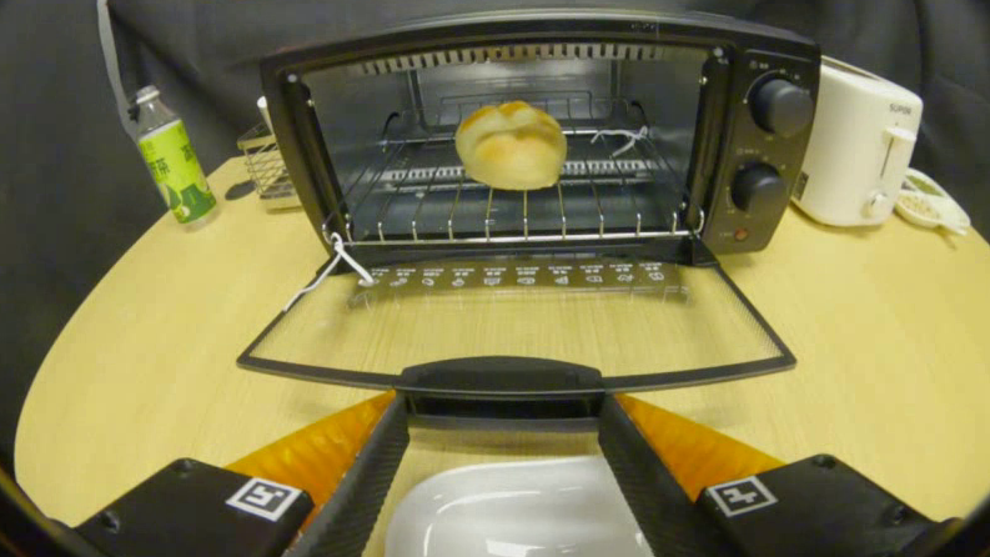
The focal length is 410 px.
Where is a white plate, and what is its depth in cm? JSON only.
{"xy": [514, 543], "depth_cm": 13.4}
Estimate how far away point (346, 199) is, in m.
0.26
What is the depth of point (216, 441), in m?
0.18
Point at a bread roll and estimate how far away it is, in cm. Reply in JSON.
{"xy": [509, 135], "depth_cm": 21.7}
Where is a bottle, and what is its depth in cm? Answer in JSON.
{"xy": [181, 172], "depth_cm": 33.8}
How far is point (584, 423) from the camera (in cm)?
14.6
